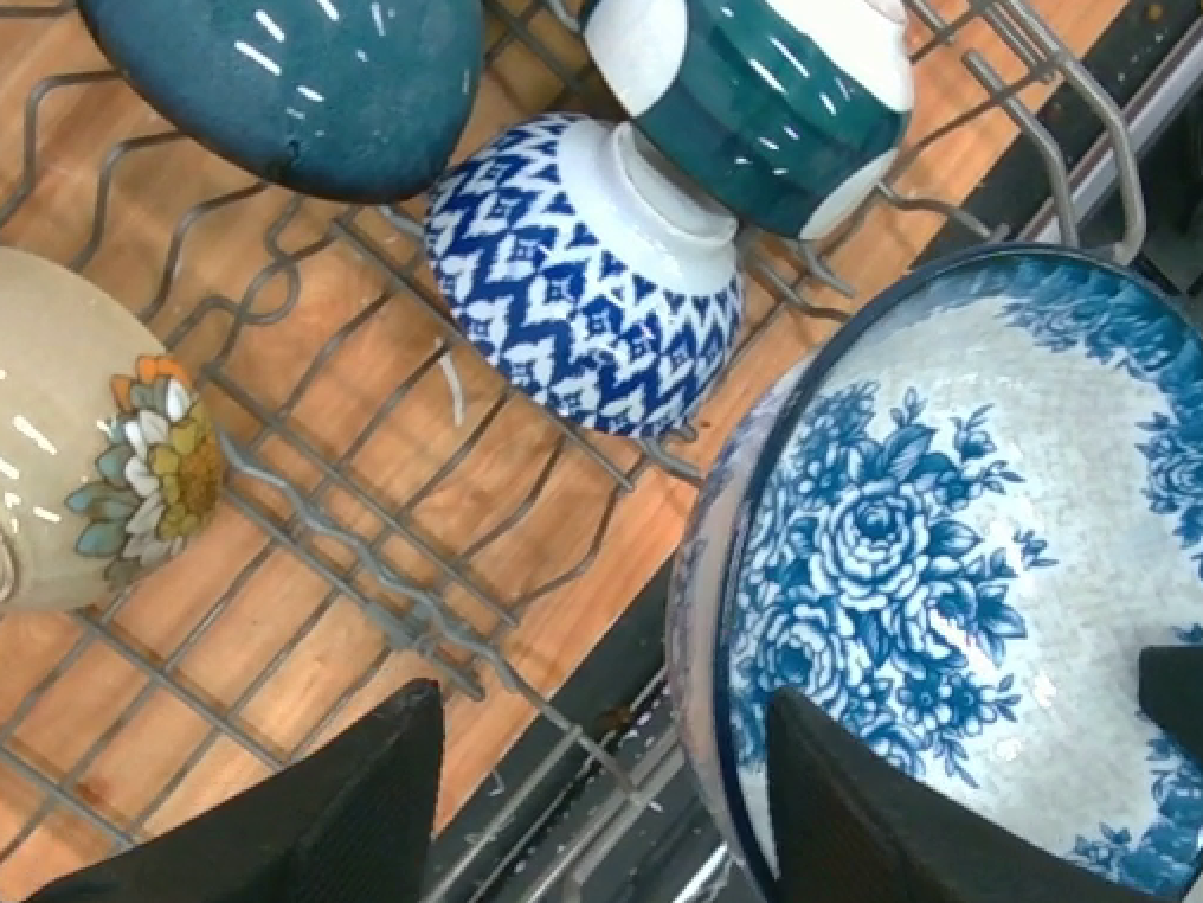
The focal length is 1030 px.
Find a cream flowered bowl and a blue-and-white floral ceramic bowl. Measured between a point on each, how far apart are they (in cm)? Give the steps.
Cream flowered bowl: pixel (22, 449), depth ≈ 27.4 cm
Blue-and-white floral ceramic bowl: pixel (581, 252), depth ≈ 29.8 cm
Offset in the image plane ≈ 16.2 cm
Depth offset = 29.8 - 27.4 = 2.4 cm
Distance = √(offset in the image plane² + depth offset²) = √(16.2² + 2.4²) = 16.4 cm
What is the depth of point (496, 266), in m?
0.303
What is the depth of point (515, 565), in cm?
40.5
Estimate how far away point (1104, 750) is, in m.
0.190
